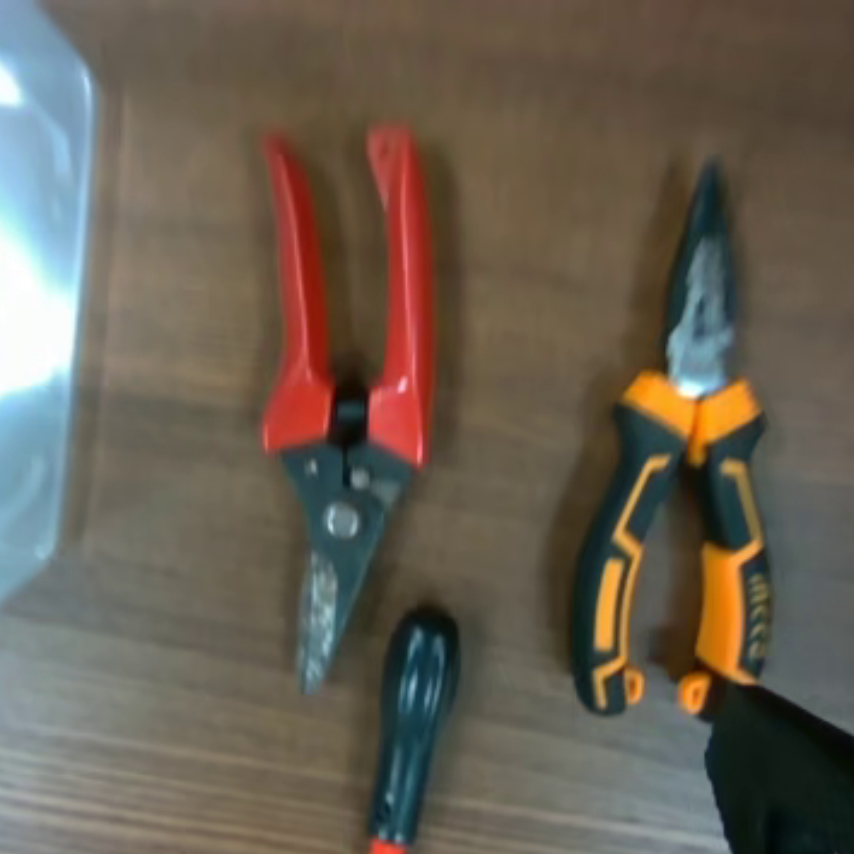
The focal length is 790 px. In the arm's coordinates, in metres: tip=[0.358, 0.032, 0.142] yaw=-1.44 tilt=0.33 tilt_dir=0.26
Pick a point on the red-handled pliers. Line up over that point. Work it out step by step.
Red-handled pliers: pixel (348, 430)
Going straight down, the gripper lands at: (357, 499)
Offset right in the image ≈ -0.002 m
Offset up in the image ≈ 0.020 m
Image right, in the arm's axes = (cos(yaw), sin(yaw)) = (cos(-1.44), sin(-1.44)) = (0.130, -0.991)
Image up, in the arm's axes = (-sin(yaw), cos(yaw)) = (0.991, 0.130)
Move = offset right * image right + offset up * image up = -0.002 * (0.130, -0.991) + 0.020 * (0.991, 0.130) = (0.020, 0.005) m
New position = tip + move = (0.358, 0.032) + (0.020, 0.005) = (0.378, 0.037) m
Length of the move = sqrt(0.020^2 + 0.005^2) = 0.021 m
Lined up to begin with (within 0.02 m)? 0.021 >= 0.02, so no
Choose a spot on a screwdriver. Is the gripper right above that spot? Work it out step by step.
Screwdriver: pixel (423, 647)
Going straight down, the gripper lands at: (357, 499)
Offset right in the image ≈ 0.021 m
Offset up in the image ≈ -0.043 m
Image right, in the arm's axes = (cos(yaw), sin(yaw)) = (cos(-1.44), sin(-1.44)) = (0.130, -0.991)
Image up, in the arm's axes = (-sin(yaw), cos(yaw)) = (0.991, 0.130)
Move = offset right * image right + offset up * image up = 0.021 * (0.130, -0.991) + (-0.043) * (0.991, 0.130) = (-0.040, -0.026) m
New position = tip + move = (0.358, 0.032) + (-0.040, -0.026) = (0.318, 0.006) m
Length of the move = sqrt((-0.040)^2 + (-0.026)^2) = 0.048 m
Lined up (within 0.02 m)? 0.048 >= 0.02, so no
